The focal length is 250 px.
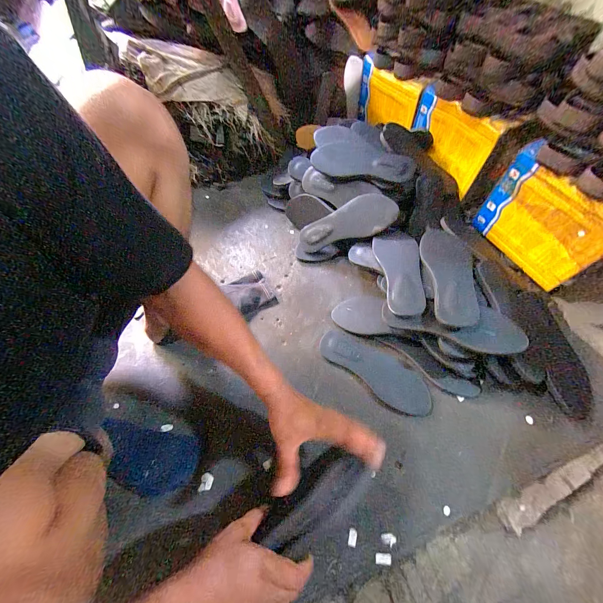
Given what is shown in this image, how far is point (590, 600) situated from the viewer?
0.38 meters

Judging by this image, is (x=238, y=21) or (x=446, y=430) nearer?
(x=446, y=430)

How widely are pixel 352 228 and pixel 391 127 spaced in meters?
0.32

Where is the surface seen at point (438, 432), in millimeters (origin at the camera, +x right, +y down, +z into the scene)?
(263, 252, 488)

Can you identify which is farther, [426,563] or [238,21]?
[238,21]

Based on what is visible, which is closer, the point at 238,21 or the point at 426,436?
the point at 426,436

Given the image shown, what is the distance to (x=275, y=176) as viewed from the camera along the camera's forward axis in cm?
77.3

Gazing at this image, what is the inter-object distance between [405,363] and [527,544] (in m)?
0.32

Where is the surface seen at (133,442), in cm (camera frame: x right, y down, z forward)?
(-31.5, 26.5, 47.8)

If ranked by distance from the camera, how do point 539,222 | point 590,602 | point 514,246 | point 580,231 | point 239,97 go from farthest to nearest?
point 239,97
point 514,246
point 539,222
point 580,231
point 590,602

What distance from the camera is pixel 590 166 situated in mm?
458

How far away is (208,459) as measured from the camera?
0.48 metres

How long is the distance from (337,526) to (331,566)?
0.05 metres

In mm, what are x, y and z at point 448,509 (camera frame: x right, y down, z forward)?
(250, 354, 433)

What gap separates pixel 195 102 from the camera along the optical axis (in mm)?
709

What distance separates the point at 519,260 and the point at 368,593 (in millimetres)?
748

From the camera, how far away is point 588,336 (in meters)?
0.56

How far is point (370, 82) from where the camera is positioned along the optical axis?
0.79 metres

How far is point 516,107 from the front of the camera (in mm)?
543

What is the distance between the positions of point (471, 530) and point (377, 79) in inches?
42.80

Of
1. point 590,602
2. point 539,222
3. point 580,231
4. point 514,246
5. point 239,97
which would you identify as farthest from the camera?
point 239,97

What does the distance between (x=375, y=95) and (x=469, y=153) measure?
0.36m

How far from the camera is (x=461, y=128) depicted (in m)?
0.63
